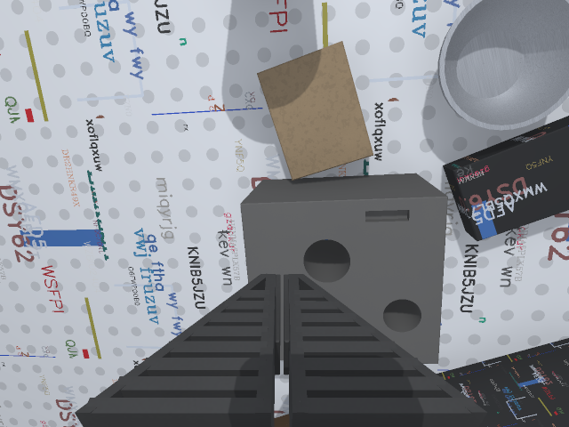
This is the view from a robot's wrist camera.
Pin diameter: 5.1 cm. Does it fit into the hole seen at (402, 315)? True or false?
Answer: False
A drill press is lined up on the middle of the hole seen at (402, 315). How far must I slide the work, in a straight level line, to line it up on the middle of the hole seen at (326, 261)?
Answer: 5.9 cm
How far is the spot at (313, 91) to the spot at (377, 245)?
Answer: 11.0 cm
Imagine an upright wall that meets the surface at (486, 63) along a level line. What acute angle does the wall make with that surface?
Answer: 90°
